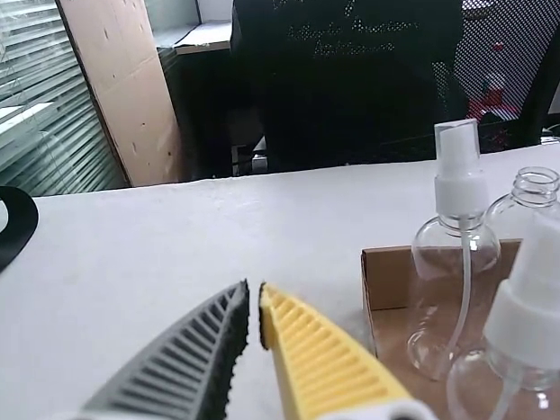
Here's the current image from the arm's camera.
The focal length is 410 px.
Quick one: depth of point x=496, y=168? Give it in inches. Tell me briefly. Point x=496, y=168 sits 18.3 in from the camera.
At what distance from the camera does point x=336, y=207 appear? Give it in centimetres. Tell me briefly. Measured from the camera, point x=336, y=207 is 43.8 cm away.
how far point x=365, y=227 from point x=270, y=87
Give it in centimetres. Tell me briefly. As the crow flies, point x=365, y=227 to point x=270, y=87 is 29.8 cm.
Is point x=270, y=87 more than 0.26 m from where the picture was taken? Yes.
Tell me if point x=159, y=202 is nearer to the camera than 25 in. Yes.
